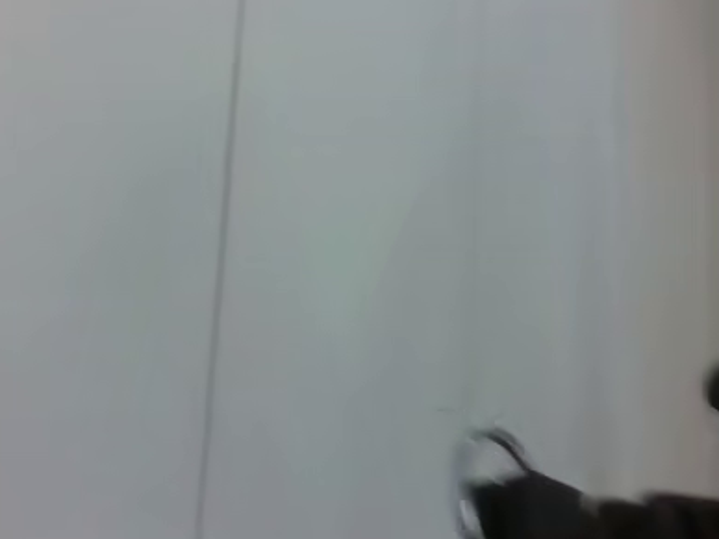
Q1. camera to the spot at (592,336) longer than camera to the spot at (52,299)?
A1. yep

Q2. Straight-line distance, the spot at (592,336) to the spot at (117,219)? Tell me briefly.
A2. approx 66.8 cm

Q3. What's the distance to the spot at (632,302) from the camera position? Tell me briefly.
A3. 128.1 cm from the camera.

Q4. Give me the depth of the spot at (76,451). Tell me briefly.
A4. Around 58.8 cm.

Q5. If you measured from the camera, would the spot at (558,273) or the spot at (117,219) be closer? Tell me briefly.
A5. the spot at (117,219)

